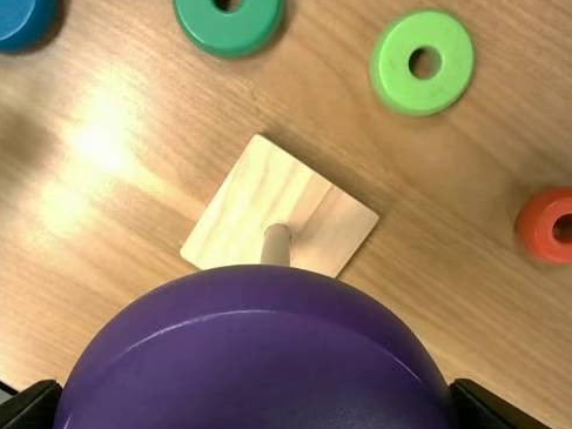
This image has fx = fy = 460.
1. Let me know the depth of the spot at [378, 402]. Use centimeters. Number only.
7.5
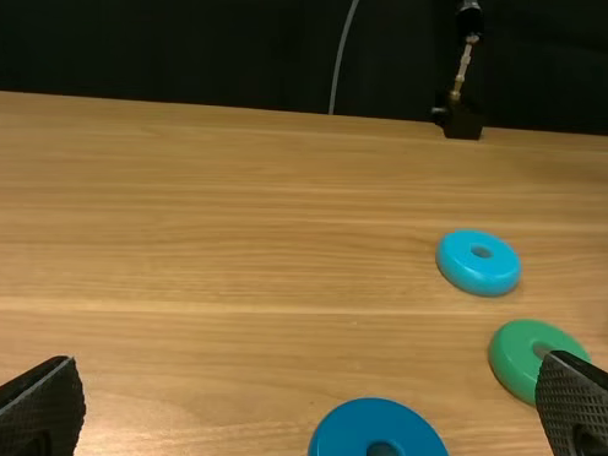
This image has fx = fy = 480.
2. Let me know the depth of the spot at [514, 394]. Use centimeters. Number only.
27.5
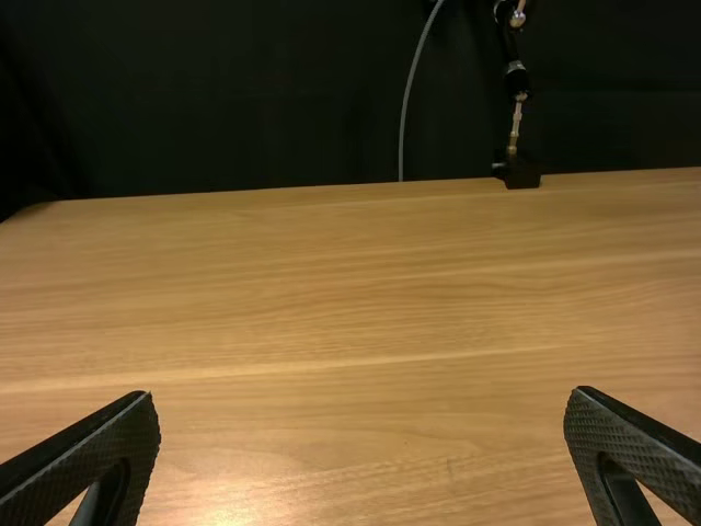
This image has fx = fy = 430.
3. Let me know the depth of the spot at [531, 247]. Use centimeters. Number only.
44.3
